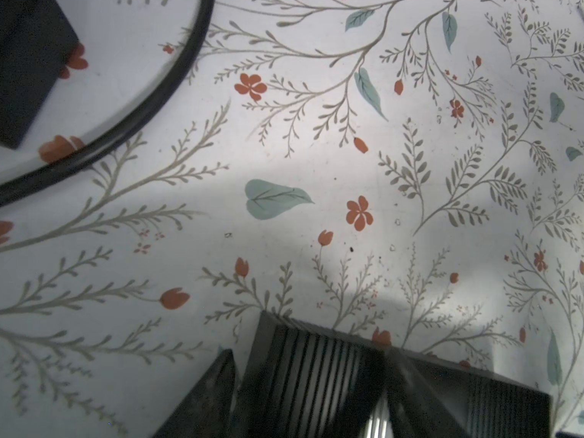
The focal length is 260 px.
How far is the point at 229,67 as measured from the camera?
12.8cm

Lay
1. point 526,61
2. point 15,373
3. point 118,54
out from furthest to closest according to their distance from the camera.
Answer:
point 526,61 > point 118,54 > point 15,373

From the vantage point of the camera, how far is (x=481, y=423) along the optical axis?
0.102m

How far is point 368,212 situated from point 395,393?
7.9 centimetres

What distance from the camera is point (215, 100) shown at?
123mm

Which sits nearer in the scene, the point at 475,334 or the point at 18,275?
the point at 18,275

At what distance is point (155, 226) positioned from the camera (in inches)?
4.25

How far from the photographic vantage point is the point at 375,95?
0.492 ft

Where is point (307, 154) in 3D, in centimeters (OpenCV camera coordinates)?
(0.9, -3.1, 13.2)

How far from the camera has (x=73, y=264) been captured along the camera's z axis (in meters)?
0.099

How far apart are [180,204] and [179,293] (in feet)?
0.112

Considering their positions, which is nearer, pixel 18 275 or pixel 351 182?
pixel 18 275

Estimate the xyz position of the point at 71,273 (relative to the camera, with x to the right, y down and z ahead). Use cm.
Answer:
(-7.9, 1.8, 9.8)

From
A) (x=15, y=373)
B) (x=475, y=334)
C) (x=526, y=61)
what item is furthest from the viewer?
(x=526, y=61)

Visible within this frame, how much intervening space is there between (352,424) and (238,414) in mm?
41

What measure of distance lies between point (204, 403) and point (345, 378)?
48mm

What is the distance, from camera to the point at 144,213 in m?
0.108

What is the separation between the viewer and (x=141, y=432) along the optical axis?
9.6 cm

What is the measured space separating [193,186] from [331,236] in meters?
0.067

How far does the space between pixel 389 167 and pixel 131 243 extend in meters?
0.130

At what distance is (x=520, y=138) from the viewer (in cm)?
18.2

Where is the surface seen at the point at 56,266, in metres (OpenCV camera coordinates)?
(-0.083, 0.016, 0.098)

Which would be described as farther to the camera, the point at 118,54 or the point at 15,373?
the point at 118,54
